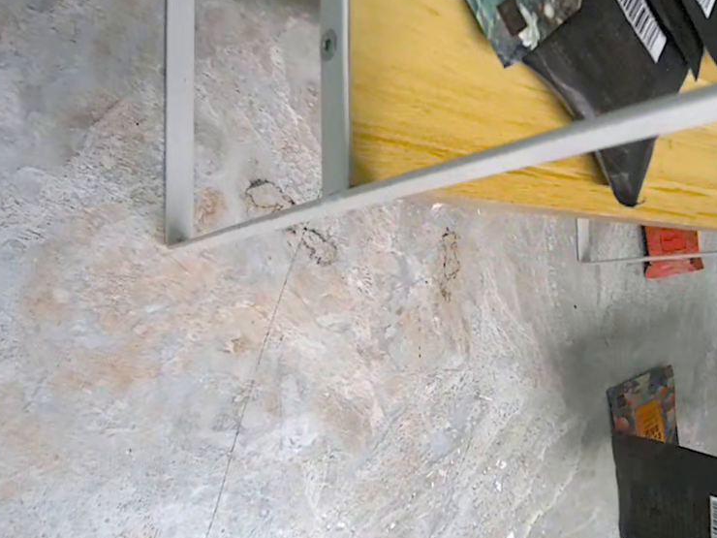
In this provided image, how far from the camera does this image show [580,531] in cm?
43.6

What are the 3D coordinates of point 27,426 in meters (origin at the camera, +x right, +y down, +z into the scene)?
(-0.124, 0.056, 0.278)

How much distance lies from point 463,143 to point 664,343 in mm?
393

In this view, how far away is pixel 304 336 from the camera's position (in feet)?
1.104

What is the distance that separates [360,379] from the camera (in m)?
0.351

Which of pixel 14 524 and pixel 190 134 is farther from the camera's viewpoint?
pixel 190 134

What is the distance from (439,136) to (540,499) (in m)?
0.310

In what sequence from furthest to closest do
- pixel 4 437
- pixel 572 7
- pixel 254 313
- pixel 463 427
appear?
pixel 463 427, pixel 254 313, pixel 4 437, pixel 572 7

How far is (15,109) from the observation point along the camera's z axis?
28.0cm

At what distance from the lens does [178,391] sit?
30.7 cm

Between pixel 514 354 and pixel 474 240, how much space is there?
7.5cm

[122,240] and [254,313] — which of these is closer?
[122,240]

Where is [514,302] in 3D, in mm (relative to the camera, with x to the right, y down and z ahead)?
(104, 21, 413)

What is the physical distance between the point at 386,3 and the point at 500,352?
0.273 m

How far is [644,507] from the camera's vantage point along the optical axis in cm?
37.5

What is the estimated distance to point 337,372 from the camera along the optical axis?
0.345 meters

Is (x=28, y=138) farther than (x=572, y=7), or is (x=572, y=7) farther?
(x=28, y=138)

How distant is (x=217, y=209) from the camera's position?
1.043ft

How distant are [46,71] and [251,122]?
0.085 m

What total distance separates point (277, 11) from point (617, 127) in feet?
0.901

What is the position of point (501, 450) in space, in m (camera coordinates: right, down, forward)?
(0.092, 0.106, 0.401)

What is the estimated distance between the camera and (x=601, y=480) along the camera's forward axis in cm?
44.9

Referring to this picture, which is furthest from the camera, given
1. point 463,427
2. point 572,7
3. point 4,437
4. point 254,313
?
point 463,427
